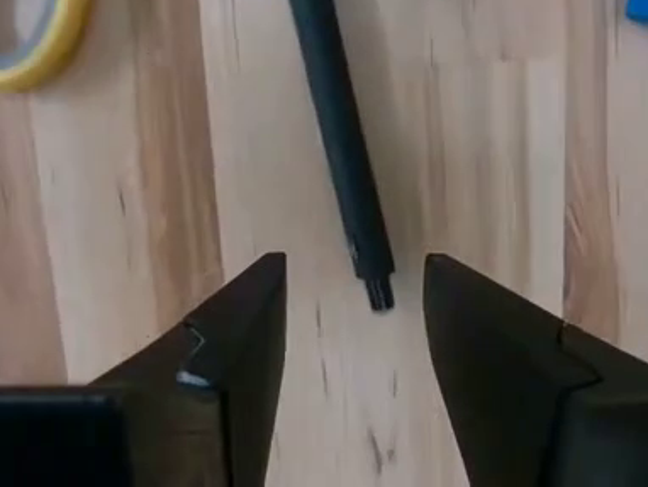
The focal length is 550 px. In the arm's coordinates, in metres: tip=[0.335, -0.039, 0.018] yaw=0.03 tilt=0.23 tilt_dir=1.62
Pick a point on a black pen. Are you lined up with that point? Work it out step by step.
Black pen: pixel (340, 131)
Spot straight below the gripper: (358, 252)
Gap right in the picture ≈ -0.004 m
Gap up in the picture ≈ 0.030 m
Picture right, in the arm's axes = (cos(yaw), sin(yaw)) = (cos(0.03), sin(0.03)) = (1.000, 0.030)
Picture up, in the arm's axes = (-sin(yaw), cos(yaw)) = (-0.030, 1.000)
Move = gap right × picture right + gap up × picture up = -0.004 × (1.000, 0.030) + 0.030 × (-0.030, 1.000) = (-0.005, 0.030) m
Goal = tip + move = (0.335, -0.039) + (-0.005, 0.030) = (0.330, -0.009) m
Length of the move = √((-0.005)² + 0.030²) = 0.030 m
Lined up (within 0.02 m)? 0.030 ≥ 0.02, so no
